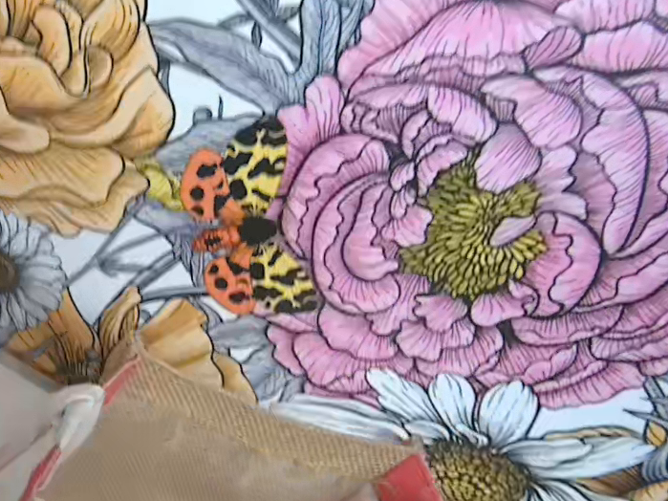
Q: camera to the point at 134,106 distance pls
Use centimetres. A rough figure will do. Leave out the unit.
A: 46
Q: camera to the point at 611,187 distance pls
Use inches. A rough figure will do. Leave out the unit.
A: 21
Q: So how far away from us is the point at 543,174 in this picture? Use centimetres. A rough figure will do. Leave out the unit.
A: 52
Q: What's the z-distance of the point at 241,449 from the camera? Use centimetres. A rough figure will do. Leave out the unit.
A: 33
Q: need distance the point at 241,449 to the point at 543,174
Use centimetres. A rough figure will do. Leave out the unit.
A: 29
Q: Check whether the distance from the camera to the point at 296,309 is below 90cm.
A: Yes
